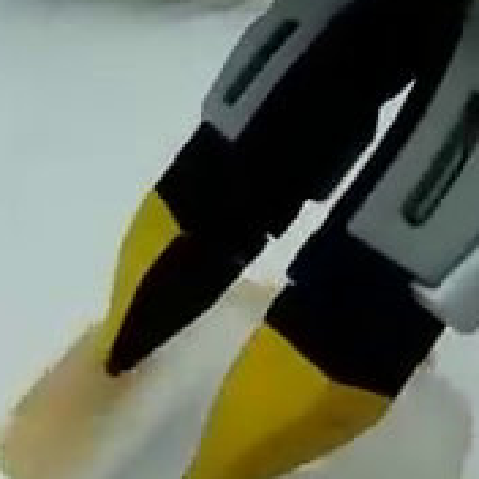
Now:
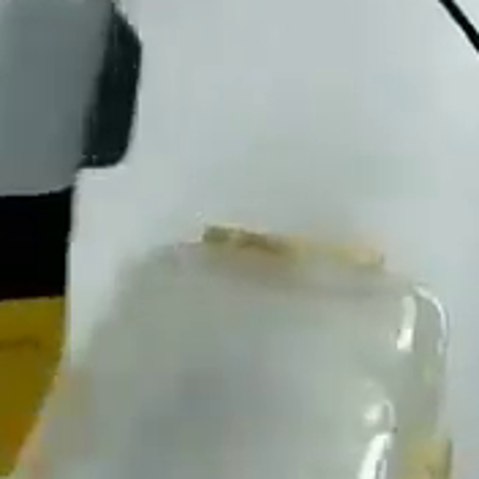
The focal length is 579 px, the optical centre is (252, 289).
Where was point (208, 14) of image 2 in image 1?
hidden
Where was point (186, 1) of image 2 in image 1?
hidden
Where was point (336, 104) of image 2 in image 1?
hidden
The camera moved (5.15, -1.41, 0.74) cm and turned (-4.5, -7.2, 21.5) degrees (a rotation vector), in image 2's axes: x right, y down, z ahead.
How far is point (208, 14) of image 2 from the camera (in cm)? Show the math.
In image 1: hidden, so can't triangulate
Estimated depth ≈ 49.0 cm
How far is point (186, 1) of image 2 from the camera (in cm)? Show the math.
In image 1: hidden, so can't triangulate
Estimated depth ≈ 52.2 cm
